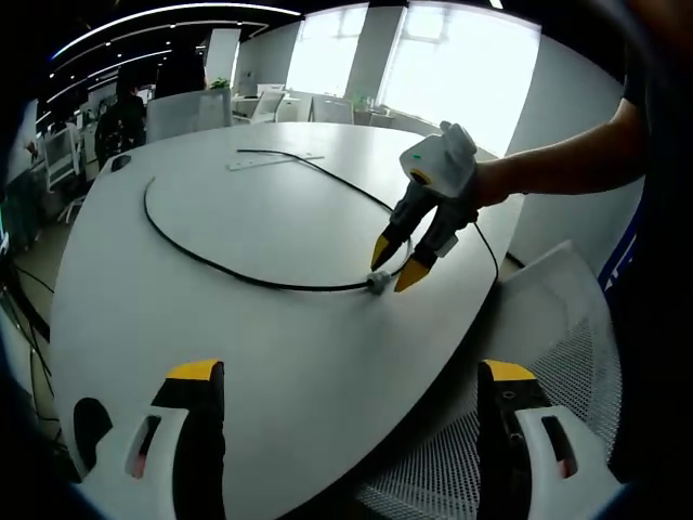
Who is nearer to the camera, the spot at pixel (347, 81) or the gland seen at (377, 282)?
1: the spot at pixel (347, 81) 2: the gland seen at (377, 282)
2: the gland seen at (377, 282)
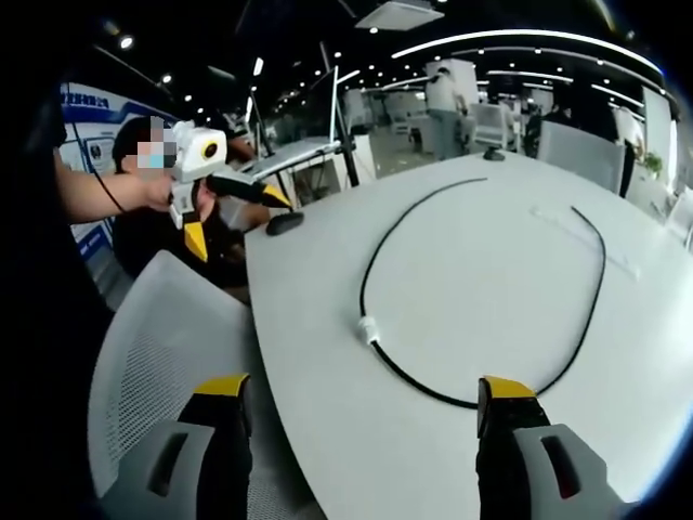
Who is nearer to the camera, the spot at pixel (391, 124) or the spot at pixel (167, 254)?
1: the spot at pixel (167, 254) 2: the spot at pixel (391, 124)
1: the spot at pixel (167, 254)
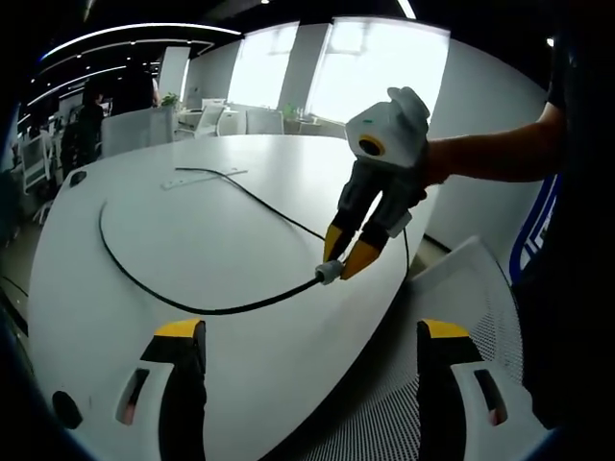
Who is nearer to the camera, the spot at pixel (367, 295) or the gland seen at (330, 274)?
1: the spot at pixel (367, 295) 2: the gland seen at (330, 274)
2: the gland seen at (330, 274)
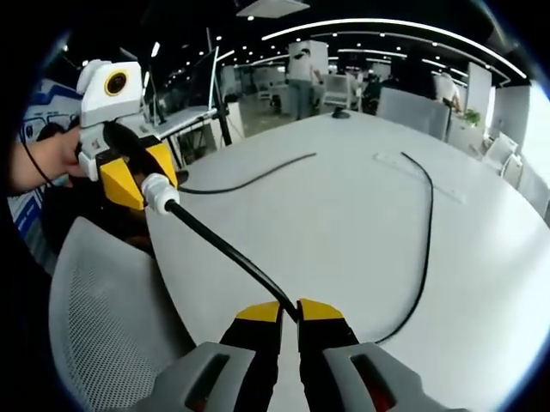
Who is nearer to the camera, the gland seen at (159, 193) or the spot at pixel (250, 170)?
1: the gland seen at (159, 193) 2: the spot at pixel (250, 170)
1: the gland seen at (159, 193)
